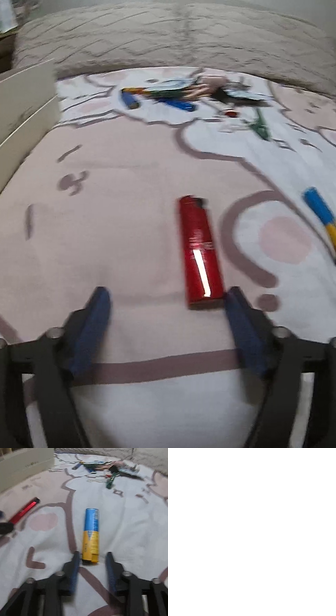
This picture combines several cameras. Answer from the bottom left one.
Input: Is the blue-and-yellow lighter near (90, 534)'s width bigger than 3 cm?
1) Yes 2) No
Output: 2
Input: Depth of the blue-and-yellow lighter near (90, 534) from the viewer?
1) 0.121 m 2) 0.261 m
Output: 1
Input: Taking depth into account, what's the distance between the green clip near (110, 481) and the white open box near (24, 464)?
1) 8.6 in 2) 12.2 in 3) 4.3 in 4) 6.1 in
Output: 2
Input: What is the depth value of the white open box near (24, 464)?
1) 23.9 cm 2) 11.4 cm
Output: 1
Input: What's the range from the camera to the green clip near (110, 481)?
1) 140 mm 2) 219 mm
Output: 2
